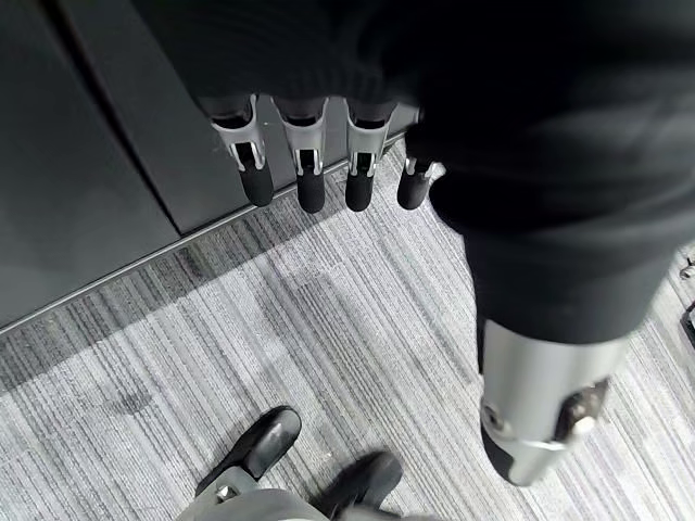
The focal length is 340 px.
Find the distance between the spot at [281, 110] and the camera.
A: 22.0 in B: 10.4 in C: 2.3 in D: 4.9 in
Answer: D
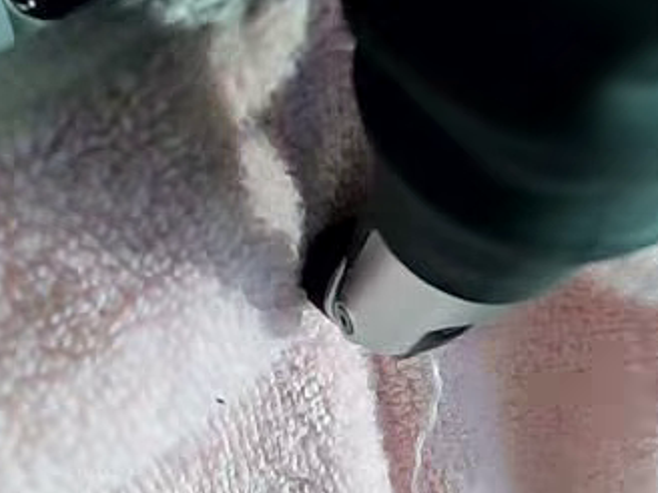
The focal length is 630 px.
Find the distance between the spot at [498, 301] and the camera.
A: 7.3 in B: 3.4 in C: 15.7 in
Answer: B
